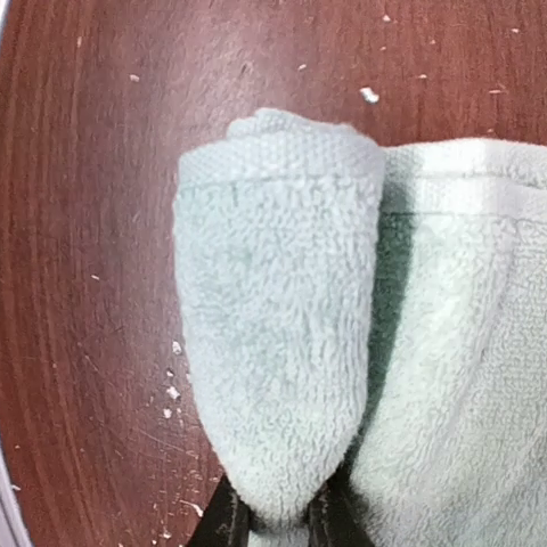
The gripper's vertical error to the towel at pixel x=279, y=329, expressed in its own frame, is 5 cm up.
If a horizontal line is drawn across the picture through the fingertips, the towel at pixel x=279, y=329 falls above it.
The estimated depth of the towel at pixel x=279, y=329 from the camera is 6 cm.
